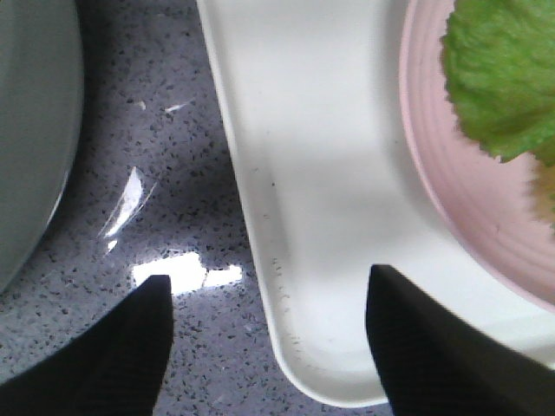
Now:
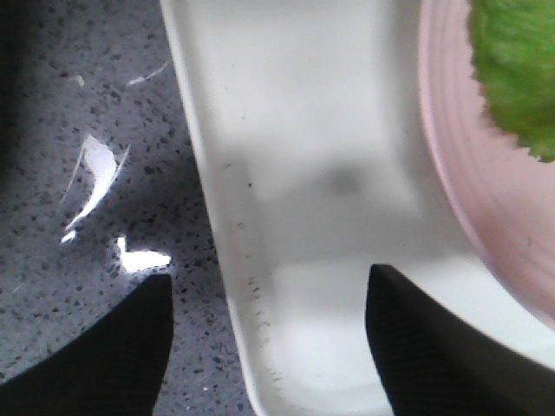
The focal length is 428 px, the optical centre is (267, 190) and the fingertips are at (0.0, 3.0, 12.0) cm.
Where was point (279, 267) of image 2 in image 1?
[297, 249]
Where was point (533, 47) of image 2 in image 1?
[493, 75]
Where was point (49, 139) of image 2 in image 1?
[118, 150]
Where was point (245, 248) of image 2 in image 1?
[270, 234]
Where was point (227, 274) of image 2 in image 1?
[256, 255]
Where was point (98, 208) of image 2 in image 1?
[154, 203]
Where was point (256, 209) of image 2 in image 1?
[278, 203]
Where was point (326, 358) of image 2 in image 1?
[335, 324]
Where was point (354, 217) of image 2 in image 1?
[355, 209]
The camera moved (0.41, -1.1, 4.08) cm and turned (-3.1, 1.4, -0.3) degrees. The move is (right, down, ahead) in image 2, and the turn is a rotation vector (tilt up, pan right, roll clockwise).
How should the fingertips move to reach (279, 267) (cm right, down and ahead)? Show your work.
Match in image 1: (297, 249)
Lens distortion: small
Corrected for the turn = (297, 249) rotated by (3.1, -1.4, 0.3) degrees = (286, 226)
Shift in y = 226 - 267 = -41 px
Pixels from centre = 226 - 190 = 36 px
Depth = (focal length * move down - pixels from centre * move ahead) / shift = (428 * (-1.1) - 36 * 4.08) / (-41) = (-470.8 - 146.88) / (-41) = -617.68 / (-41) = 15.1 cm
Right of the camera = (x - centre x) * depth / focal length = (279 - 267) * 15.1 / 428 = 0.4 cm
Down from the camera = (y - centre y) * depth / focal length = (267 - 190) * 15.1 / 428 = 2.7 cm
From the fingertips = (right, down, depth) - fingertips = (0.4, 2.7, 15.1) - (0.0, 3.0, 12.0) = (0.4, -0.3, 3.1) cm
Between the fingers? no
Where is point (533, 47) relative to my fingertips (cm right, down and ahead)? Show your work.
Match in image 1: (493, 75)
Lens distortion: small
Corrected for the turn = (493, 75) rotated by (3.1, -1.4, 0.3) degrees = (484, 53)
Shift in x = 484 - 533 = -49 px
Pixels from centre = 484 - 267 = 217 px
Depth = (focal length * move right - pixels from centre * move ahead) / shift = (428 * 0.41 - 217 * 4.08) / (-49) = (175.48 - 885.36) / (-49) = -709.88 / (-49) = 14.5 cm
Right of the camera = (x - centre x) * depth / focal length = (533 - 267) * 14.5 / 428 = 9.0 cm
Down from the camera = (y - centre y) * depth / focal length = (47 - 190) * 14.5 / 428 = -4.8 cm
From the fingertips = (right, down, depth) - fingertips = (9.0, -4.8, 14.5) - (0.0, 3.0, 12.0) = (9.0, -7.8, 2.5) cm
Between the fingers? no
